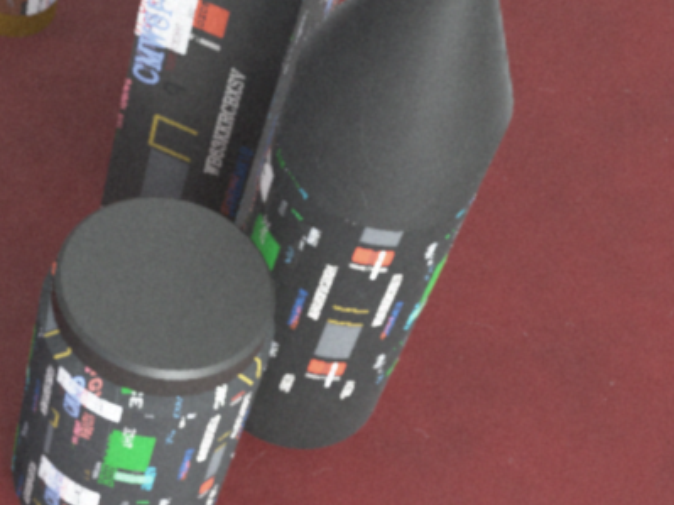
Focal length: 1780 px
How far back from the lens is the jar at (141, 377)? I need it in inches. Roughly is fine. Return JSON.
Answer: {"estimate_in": 23}
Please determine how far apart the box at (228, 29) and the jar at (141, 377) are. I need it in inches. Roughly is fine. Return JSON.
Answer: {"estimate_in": 6}
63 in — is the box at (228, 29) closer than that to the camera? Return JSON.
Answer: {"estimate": true}
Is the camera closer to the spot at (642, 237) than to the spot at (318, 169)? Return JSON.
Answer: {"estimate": false}
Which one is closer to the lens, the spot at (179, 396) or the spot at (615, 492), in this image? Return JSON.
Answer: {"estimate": "spot at (179, 396)"}
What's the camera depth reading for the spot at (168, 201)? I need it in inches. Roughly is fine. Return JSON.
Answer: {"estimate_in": 25}
